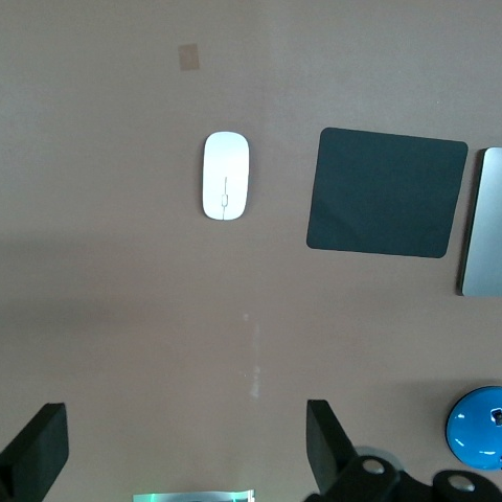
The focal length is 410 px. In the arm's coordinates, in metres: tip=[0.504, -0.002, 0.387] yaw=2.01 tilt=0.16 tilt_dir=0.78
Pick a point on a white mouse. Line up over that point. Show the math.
White mouse: pixel (226, 149)
Spot straight below the gripper: (190, 232)
Gap right in the picture: about 0.049 m
Gap up in the picture: about 0.109 m
Picture right, in the arm's axes = (cos(yaw), sin(yaw)) = (cos(2.01), sin(2.01)) = (-0.425, 0.905)
Picture up, in the arm's axes = (-sin(yaw), cos(yaw)) = (-0.905, -0.425)
Move = gap right * picture right + gap up * picture up = 0.049 * (-0.425, 0.905) + 0.109 * (-0.905, -0.425) = (-0.119, -0.002) m
New position = tip + move = (0.504, -0.002) + (-0.119, -0.002) = (0.385, -0.004) m
Distance to move = sqrt((-0.119)^2 + (-0.002)^2) = 0.119 m
Already lined up (within 0.02 m)? 0.119 >= 0.02, so no
